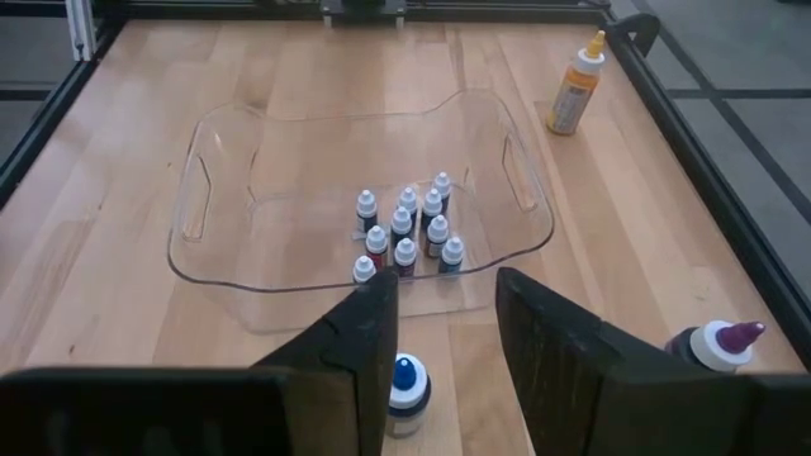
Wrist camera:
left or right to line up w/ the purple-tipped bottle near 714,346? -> right
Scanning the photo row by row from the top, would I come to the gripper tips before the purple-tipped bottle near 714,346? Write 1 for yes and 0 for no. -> 1
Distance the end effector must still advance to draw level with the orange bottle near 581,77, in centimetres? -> approx. 36.8 centimetres
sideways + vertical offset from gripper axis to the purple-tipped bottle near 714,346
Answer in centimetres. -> 18.0 centimetres right; 10.1 centimetres down
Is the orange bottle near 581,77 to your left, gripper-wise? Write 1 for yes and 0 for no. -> 0
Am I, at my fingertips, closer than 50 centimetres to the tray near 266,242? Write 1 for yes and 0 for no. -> 1
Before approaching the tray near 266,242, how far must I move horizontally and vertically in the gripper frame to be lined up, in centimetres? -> 14.2 centimetres left; 9.2 centimetres down
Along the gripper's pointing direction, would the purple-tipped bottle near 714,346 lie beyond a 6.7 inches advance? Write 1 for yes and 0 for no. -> 0
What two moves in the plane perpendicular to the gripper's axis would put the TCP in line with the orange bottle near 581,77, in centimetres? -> 17.4 centimetres right; 5.3 centimetres up
